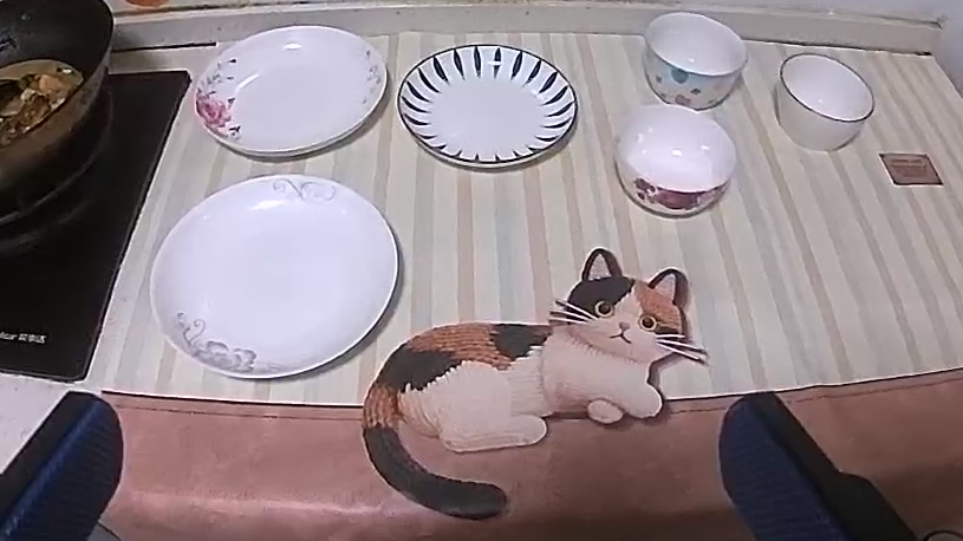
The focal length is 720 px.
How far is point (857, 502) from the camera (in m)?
0.08
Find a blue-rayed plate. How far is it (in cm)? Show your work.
Location: (487, 104)
Edges: (397, 108), (578, 108)
Apparent size = 578 - 397 = 181 px
Physical size ~ 18.9 cm
Distance from the camera = focal length * physical size / apparent size = 720 * 18.9 / 181 = 75.2 cm
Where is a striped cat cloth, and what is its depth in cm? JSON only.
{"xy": [830, 281], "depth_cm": 57.9}
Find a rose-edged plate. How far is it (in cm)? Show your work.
Location: (292, 90)
Edges: (196, 112), (385, 72)
Apparent size = sqrt((385 - 196)**2 + (112 - 72)**2) = 193 px
Physical size ~ 21.2 cm
Distance from the camera = focal length * physical size / apparent size = 720 * 21.2 / 193 = 79.1 cm
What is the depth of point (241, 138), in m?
0.73
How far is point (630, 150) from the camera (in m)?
0.67
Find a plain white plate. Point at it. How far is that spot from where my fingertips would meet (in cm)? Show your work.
Where the fingertips would meet: at (418, 369), depth ~ 13.1 cm
Plain white plate: at (274, 275), depth ~ 60.9 cm
Ahead = object depth - fingertip depth = 60.9 - 13.1 = 47.8 cm
Right of the fingertips ~ -12.5 cm
Down from the fingertips ~ 4.6 cm
Straight-line distance = sqrt(ahead**2 + right**2 + down**2) = sqrt(47.8**2 + (-12.5)**2 + 4.6**2) = 49.6 cm
